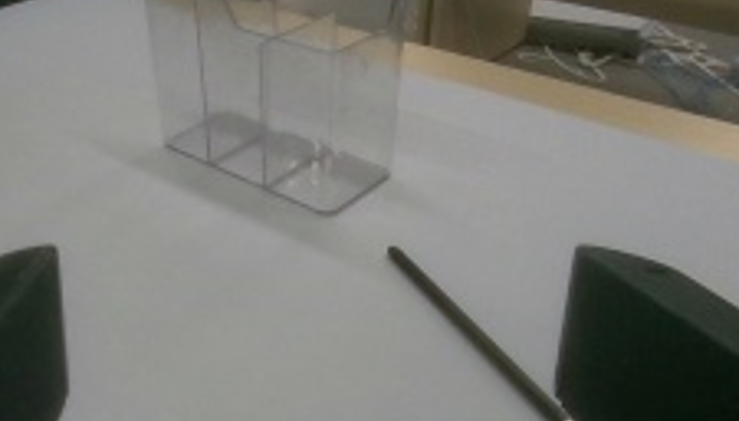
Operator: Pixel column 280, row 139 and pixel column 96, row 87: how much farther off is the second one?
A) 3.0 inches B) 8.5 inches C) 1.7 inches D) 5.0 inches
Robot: D
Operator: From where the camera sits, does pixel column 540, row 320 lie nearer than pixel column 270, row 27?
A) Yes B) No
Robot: A
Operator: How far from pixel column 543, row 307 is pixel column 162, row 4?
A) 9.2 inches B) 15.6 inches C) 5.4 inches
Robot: A
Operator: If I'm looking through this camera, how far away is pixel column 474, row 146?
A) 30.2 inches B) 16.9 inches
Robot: B
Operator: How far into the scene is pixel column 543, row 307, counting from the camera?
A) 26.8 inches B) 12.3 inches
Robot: B
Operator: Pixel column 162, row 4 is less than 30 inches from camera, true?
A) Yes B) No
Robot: A
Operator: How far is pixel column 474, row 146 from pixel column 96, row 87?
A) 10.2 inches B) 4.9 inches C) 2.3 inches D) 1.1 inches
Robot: A
